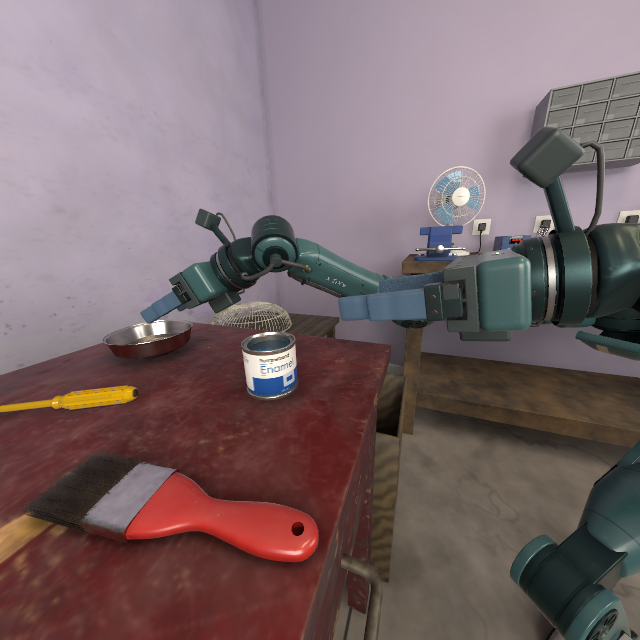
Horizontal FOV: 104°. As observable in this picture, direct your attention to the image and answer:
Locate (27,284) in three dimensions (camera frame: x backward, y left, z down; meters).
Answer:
(-0.706, 0.837, -0.102)

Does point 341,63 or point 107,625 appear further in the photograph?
point 341,63

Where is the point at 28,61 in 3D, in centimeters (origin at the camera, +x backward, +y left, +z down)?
(-67.4, 79.7, -70.7)

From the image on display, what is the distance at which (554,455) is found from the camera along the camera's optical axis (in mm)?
1128

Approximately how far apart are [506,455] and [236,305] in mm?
1459

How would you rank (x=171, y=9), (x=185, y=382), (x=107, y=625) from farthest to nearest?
(x=171, y=9), (x=185, y=382), (x=107, y=625)

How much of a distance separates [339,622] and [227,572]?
81.7 cm

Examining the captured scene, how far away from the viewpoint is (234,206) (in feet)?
4.741

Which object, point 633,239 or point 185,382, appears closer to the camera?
point 633,239

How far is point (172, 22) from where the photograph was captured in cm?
102.6

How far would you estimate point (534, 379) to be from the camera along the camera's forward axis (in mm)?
1290

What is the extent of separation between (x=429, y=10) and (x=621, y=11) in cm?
77.1

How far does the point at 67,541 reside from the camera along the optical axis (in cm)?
17.5

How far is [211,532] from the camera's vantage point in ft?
0.559

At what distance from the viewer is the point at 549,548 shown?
419mm

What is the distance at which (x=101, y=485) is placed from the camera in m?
0.199

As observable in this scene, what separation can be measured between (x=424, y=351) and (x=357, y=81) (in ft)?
5.520

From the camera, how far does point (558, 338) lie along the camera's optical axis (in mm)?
1401

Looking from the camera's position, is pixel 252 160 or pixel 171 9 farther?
pixel 252 160

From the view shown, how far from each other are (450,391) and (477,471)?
338 millimetres

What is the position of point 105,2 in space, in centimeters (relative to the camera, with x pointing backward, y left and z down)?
(-81.7, 71.1, -105.3)

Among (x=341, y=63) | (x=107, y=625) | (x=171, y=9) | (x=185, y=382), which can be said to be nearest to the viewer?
(x=107, y=625)

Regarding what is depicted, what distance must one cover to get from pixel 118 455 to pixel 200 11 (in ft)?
6.030
